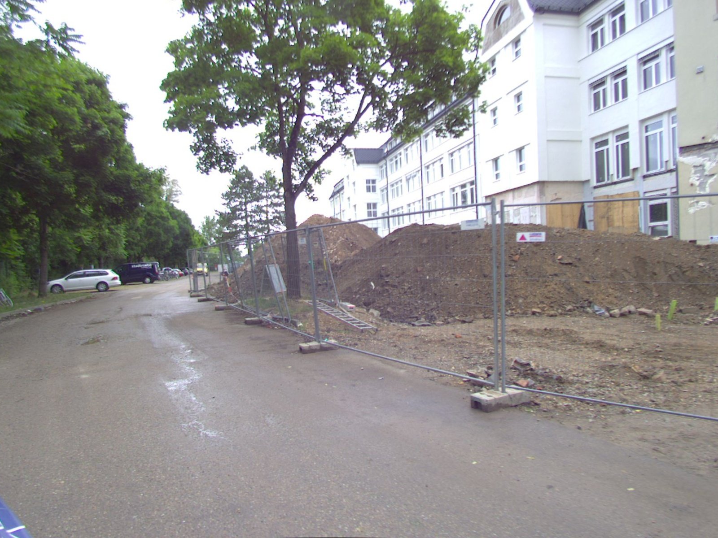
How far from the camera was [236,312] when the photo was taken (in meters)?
12.6

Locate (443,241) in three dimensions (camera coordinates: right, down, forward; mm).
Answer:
(2459, -777, 13259)

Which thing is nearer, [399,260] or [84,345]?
[84,345]

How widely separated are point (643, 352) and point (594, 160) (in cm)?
2853

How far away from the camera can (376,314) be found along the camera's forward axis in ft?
34.6

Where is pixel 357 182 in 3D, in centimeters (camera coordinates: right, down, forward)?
(-35, -1386, 7389)

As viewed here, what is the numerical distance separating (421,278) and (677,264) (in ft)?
19.9

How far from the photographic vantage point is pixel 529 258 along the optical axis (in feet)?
38.1

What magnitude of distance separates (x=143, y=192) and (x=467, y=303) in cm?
1668

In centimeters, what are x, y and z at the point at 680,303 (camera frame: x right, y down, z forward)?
(722, 75, 1051)

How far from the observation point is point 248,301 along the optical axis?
13.1m

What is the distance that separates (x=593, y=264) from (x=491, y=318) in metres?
3.61

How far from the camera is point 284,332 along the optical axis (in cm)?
896

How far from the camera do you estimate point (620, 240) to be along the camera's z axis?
12.1 meters

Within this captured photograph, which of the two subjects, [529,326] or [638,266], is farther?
[638,266]

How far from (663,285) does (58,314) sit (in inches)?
672

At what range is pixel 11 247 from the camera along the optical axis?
23.5m

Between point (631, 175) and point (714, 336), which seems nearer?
point (714, 336)

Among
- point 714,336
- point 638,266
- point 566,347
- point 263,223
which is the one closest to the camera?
point 566,347

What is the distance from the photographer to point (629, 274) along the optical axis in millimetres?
11258

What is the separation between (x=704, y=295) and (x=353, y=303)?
8302 millimetres

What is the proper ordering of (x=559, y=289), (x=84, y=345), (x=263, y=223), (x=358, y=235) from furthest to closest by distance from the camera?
(x=263, y=223), (x=358, y=235), (x=559, y=289), (x=84, y=345)

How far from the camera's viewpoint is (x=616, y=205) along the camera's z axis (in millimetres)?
29424
